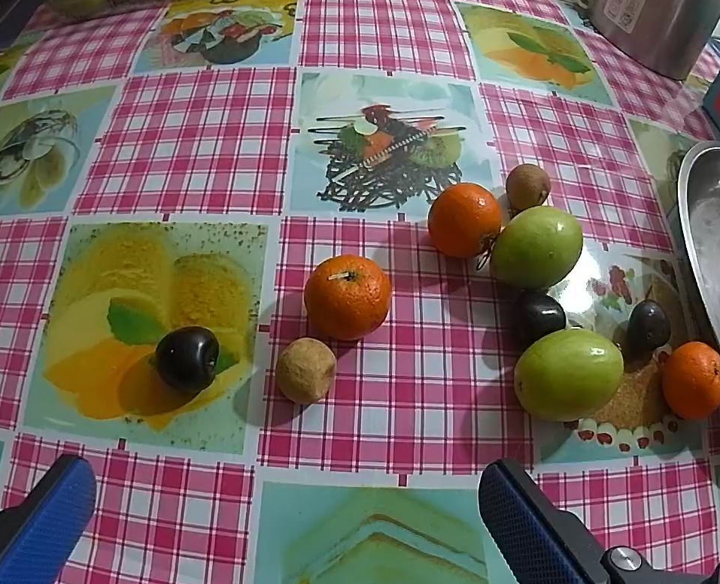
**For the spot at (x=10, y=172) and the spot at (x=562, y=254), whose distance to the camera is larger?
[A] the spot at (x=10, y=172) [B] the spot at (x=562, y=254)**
A

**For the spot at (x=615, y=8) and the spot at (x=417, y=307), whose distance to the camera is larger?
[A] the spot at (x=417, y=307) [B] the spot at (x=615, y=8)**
B

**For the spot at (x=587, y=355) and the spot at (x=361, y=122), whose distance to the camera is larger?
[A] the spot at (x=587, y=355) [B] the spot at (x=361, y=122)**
B

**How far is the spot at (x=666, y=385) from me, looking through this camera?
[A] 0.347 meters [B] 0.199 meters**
B

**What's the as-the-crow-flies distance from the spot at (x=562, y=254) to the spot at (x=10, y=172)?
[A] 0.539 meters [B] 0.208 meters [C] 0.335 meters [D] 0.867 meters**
C

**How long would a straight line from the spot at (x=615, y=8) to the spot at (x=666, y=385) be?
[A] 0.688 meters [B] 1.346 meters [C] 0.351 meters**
C

